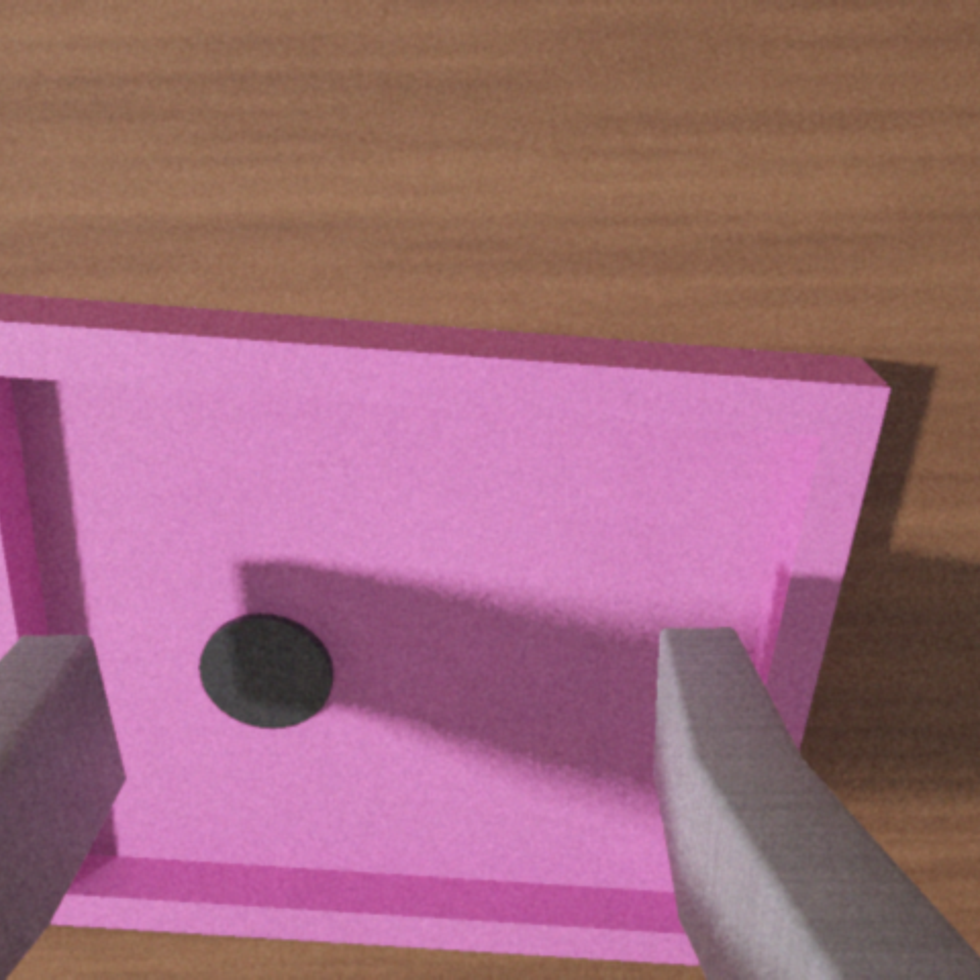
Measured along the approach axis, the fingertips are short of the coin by 21 mm.
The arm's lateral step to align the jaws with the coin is 19 mm to the left.
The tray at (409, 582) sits 131 mm from the camera.
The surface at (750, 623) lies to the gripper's right.
